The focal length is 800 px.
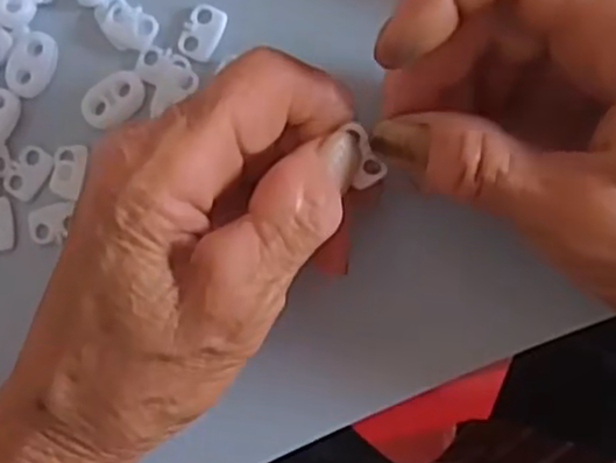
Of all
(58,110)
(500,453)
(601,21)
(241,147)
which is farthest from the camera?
(500,453)

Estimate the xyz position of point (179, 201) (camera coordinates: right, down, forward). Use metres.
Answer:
(-0.031, -0.007, 0.193)

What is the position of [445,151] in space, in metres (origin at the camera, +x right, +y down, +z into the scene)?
(0.034, -0.020, 0.199)

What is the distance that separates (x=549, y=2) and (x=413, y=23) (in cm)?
3.0

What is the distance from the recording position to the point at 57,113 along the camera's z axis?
0.27 metres

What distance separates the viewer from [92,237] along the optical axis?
0.19 meters

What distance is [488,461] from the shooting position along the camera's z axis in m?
0.44

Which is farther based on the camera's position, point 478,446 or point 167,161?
point 478,446

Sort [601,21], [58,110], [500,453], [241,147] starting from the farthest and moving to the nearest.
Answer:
[500,453], [58,110], [241,147], [601,21]

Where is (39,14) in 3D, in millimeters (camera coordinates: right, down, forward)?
(-91, -74, 267)

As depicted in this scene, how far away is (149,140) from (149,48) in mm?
82

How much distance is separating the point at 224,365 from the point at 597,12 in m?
0.12

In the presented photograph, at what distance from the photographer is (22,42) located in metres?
0.26

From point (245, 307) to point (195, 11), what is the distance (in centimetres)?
11.9

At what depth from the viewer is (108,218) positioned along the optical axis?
18.9 centimetres

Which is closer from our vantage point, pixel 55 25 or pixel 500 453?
pixel 55 25

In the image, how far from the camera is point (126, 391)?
0.19m

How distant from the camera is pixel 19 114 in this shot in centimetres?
26.5

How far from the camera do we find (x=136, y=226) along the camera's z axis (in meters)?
0.19

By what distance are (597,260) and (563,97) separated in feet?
0.18

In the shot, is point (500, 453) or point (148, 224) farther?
point (500, 453)

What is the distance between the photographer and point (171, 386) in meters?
0.19

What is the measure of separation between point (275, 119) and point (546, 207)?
0.07m
